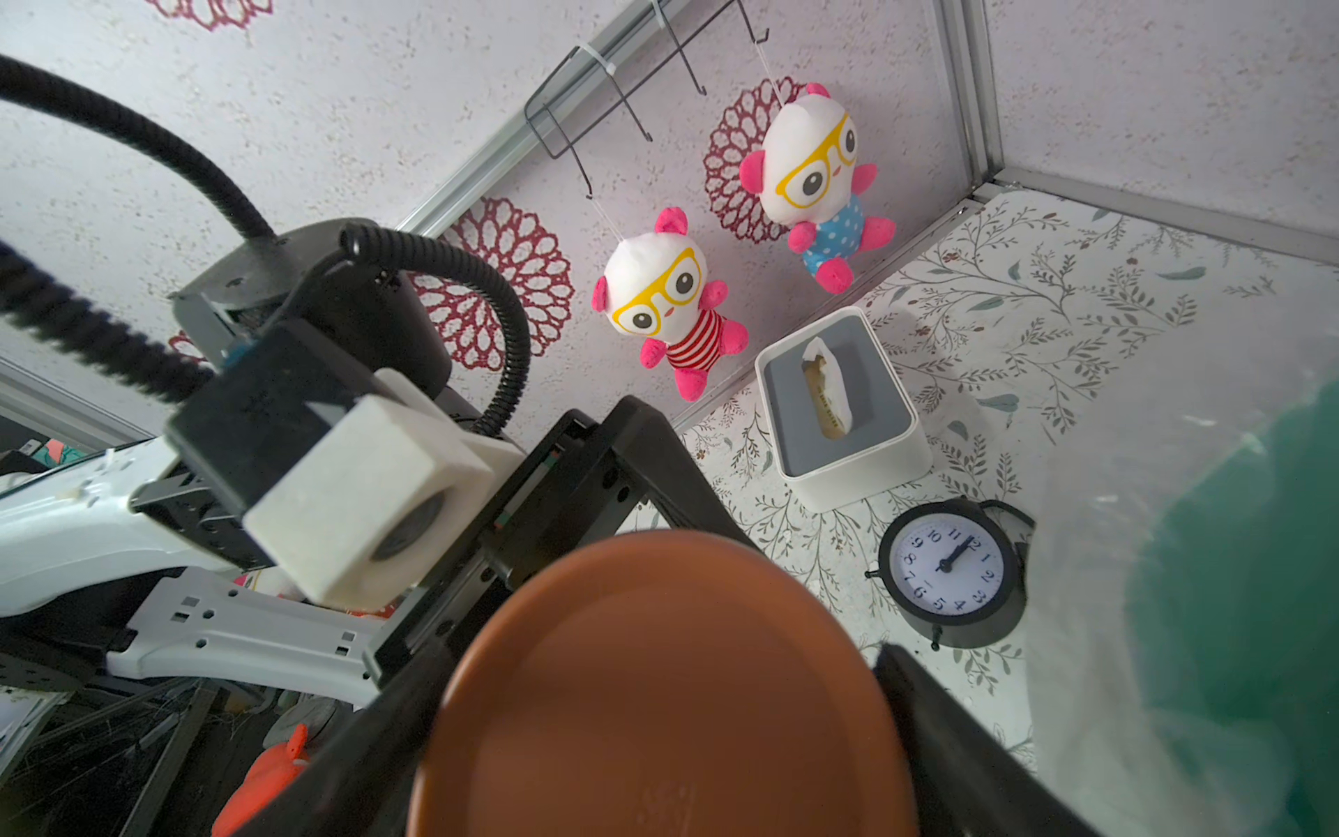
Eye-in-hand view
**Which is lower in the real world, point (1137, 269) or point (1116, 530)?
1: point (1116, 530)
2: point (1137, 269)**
2

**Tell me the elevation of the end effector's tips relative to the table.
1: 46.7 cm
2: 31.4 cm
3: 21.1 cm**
2

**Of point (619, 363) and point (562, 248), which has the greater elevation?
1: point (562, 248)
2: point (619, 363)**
1

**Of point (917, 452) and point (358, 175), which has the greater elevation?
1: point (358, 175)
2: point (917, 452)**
1

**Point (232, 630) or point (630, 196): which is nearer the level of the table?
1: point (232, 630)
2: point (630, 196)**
2

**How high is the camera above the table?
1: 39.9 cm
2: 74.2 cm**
1

